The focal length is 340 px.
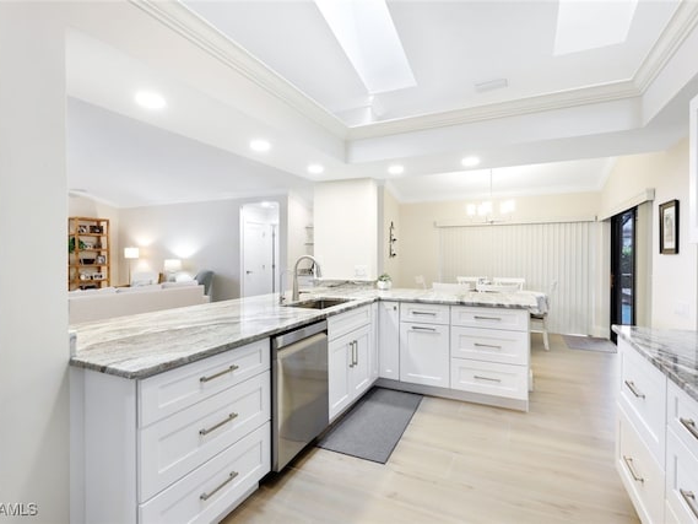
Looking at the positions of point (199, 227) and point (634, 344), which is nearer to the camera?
point (634, 344)

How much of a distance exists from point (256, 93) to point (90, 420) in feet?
6.54

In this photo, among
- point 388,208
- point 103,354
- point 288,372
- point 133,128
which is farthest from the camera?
point 388,208

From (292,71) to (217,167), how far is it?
3.43m

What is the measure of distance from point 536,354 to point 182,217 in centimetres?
748

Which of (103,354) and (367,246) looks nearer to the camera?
(103,354)

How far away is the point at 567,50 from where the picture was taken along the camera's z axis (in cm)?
274

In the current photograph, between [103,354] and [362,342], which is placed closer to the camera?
[103,354]

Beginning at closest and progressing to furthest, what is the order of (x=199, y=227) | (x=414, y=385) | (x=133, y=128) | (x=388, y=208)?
(x=414, y=385)
(x=133, y=128)
(x=388, y=208)
(x=199, y=227)

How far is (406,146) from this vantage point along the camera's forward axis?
3.10 m

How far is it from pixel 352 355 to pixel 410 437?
0.72 metres

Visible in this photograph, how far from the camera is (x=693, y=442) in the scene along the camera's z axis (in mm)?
1077

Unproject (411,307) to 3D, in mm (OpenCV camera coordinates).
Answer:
(573, 419, 3156)

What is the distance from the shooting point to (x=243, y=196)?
7224 mm

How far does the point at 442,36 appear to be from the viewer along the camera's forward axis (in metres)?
2.58

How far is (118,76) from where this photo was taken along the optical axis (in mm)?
1711

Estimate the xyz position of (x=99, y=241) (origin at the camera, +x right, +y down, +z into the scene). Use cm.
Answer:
(-609, -51, 826)

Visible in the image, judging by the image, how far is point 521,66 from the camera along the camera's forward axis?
293cm

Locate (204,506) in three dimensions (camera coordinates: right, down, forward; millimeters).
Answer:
(-618, 1040, 1447)

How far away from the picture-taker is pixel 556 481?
1.95 m

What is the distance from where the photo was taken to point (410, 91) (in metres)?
3.35

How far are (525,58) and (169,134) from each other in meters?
4.39

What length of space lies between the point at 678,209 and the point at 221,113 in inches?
139
